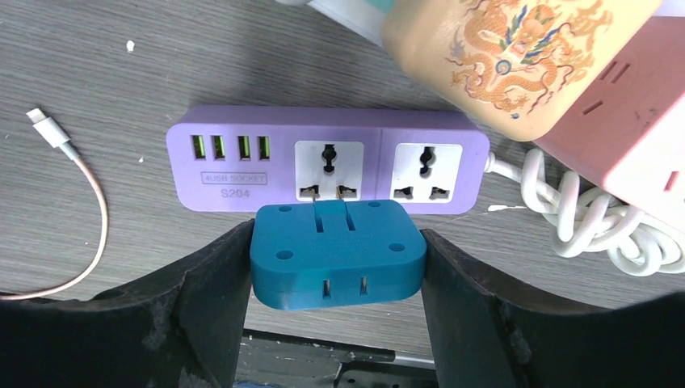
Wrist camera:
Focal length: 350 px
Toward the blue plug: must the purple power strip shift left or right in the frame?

right

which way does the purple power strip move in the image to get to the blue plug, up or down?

down

